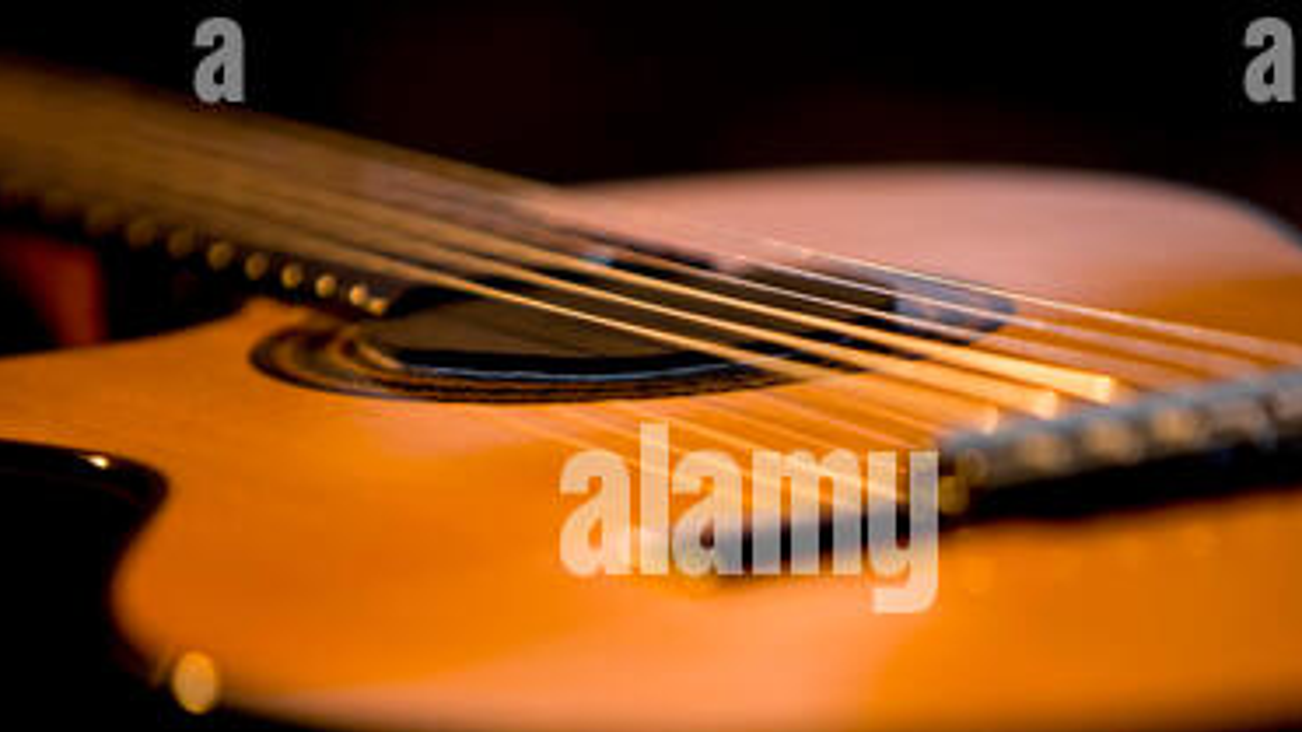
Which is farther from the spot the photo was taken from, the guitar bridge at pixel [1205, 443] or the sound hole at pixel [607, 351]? sound hole
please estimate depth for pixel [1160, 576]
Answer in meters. 0.341
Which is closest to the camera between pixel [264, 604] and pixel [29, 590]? pixel [264, 604]
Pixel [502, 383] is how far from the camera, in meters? 0.441
